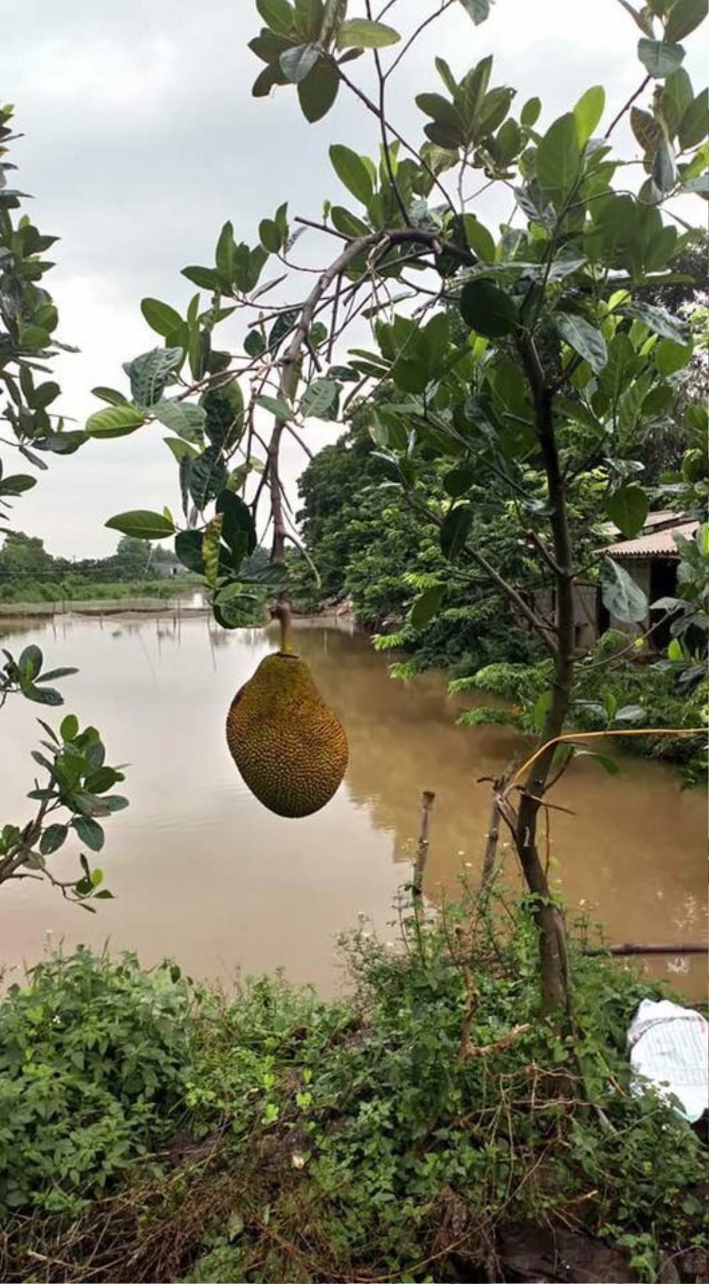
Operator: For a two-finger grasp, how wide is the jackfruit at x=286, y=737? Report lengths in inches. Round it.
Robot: About 10 inches.
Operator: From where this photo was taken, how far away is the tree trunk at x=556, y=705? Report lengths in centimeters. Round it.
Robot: About 273 centimeters.
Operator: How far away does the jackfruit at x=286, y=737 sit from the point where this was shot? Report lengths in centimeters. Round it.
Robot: About 219 centimeters.
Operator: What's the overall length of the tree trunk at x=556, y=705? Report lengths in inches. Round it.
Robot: About 73 inches.
